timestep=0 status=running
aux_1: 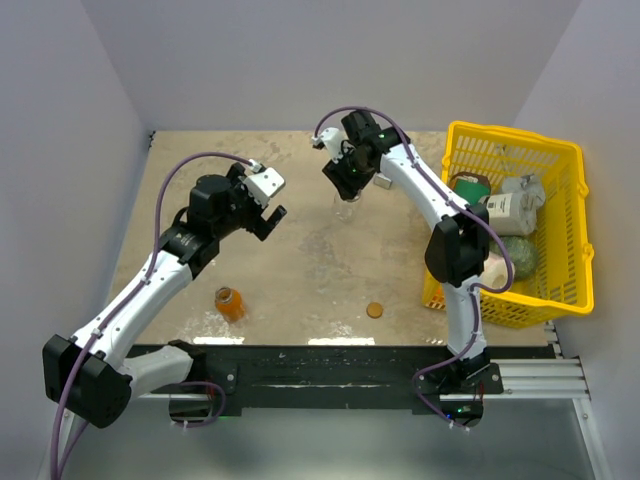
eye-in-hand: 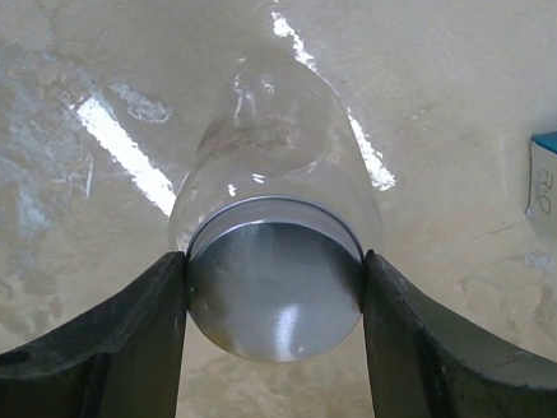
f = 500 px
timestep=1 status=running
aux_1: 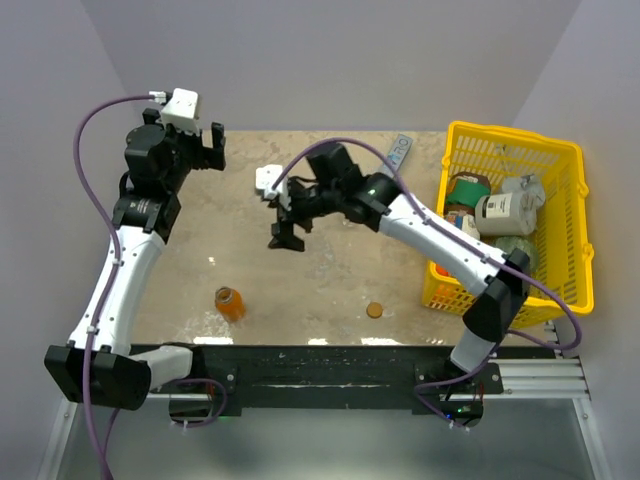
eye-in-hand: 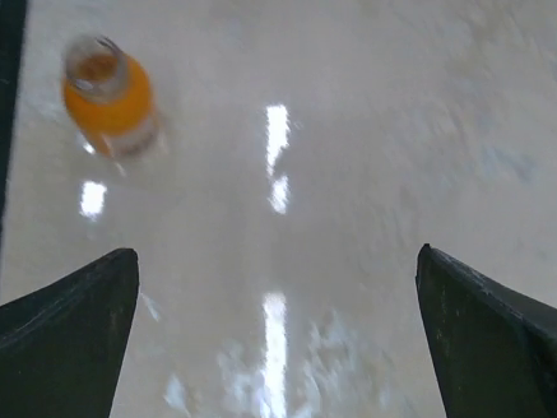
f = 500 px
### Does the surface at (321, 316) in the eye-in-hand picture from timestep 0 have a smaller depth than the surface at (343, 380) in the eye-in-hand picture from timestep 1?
yep

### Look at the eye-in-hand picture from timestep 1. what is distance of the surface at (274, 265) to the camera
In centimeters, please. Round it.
42 cm

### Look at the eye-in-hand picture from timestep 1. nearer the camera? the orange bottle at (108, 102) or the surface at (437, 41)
the orange bottle at (108, 102)

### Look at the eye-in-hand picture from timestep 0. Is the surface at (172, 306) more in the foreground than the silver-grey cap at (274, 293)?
yep

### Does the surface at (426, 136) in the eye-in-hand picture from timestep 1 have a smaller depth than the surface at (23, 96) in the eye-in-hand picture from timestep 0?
nope

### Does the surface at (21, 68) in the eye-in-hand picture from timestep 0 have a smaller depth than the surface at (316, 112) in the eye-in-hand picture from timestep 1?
yep

